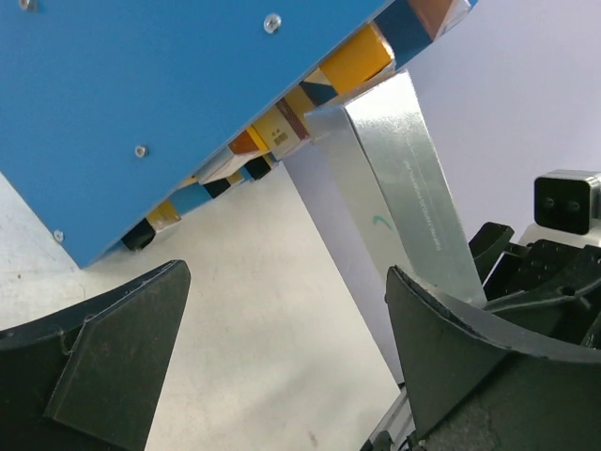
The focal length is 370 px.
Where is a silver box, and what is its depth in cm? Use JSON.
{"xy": [370, 132], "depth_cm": 16.1}
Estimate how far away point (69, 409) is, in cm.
7.4
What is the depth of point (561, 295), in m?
0.210
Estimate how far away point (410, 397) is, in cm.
11.8
